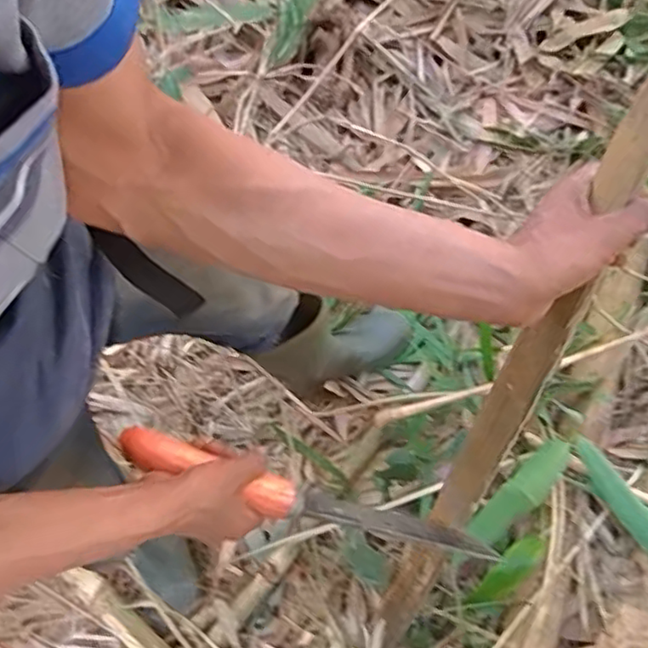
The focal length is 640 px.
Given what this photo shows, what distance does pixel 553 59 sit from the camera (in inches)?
58.10

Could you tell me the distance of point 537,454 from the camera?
0.951 metres

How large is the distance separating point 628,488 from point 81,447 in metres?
0.765

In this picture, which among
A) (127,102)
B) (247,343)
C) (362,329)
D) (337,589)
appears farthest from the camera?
(362,329)

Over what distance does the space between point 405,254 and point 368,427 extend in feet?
2.714

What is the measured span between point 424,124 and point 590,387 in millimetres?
629

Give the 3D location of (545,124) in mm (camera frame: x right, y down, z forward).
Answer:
(478, -431, 1391)

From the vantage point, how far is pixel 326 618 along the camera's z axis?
99.8cm

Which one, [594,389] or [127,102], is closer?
[127,102]

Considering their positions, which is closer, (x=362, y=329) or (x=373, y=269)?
(x=373, y=269)

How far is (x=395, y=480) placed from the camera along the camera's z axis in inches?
40.64

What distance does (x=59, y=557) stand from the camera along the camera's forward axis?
1.268 feet

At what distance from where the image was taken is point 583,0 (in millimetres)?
1590

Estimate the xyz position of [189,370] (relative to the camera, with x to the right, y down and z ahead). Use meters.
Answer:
(-0.248, 0.085, 1.183)

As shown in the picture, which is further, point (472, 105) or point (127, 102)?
point (472, 105)

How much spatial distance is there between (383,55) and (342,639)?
1.133 metres

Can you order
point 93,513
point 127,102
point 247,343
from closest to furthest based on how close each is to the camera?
1. point 127,102
2. point 93,513
3. point 247,343

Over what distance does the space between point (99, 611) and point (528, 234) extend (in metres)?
0.934

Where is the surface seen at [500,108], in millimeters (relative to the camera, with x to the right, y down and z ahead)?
(379, -463, 1383)

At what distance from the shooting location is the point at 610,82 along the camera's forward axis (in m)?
1.462

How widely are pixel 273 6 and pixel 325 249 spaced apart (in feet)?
3.711

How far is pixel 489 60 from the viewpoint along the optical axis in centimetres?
146.6

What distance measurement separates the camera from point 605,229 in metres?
0.374
